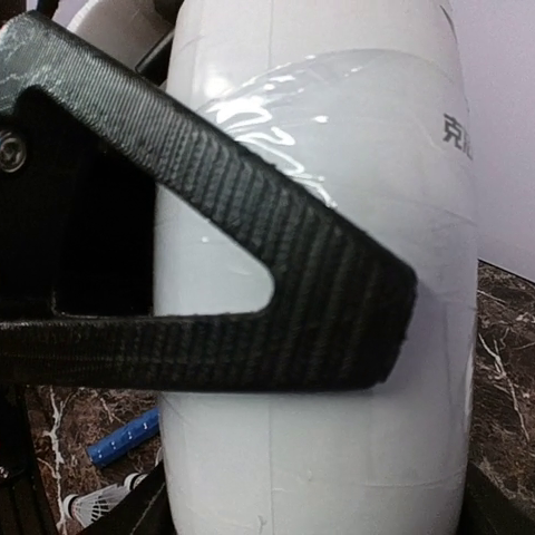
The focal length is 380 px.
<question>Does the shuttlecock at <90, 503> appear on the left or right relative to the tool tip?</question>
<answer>left</answer>
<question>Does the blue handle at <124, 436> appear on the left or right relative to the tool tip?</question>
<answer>left</answer>
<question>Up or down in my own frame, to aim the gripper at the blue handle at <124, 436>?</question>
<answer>down</answer>
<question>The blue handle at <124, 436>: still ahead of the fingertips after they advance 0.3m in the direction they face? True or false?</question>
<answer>false</answer>
